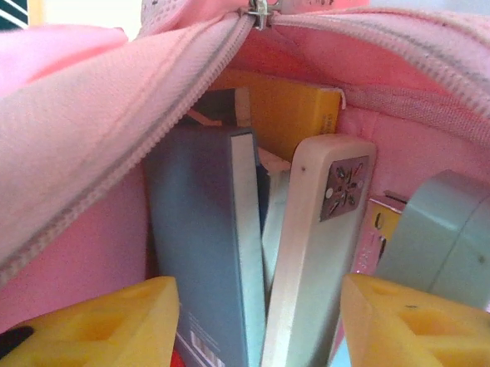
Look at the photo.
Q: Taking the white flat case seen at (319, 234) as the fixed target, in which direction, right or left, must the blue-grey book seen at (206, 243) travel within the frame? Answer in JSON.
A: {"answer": "right"}
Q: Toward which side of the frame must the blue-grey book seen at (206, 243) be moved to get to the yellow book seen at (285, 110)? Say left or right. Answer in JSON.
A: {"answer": "right"}
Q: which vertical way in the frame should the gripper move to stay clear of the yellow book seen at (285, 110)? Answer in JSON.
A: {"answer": "down"}
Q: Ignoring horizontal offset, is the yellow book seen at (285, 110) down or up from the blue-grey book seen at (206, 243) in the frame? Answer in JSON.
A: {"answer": "up"}
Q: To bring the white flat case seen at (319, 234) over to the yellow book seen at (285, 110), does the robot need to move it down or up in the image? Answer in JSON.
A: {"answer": "up"}
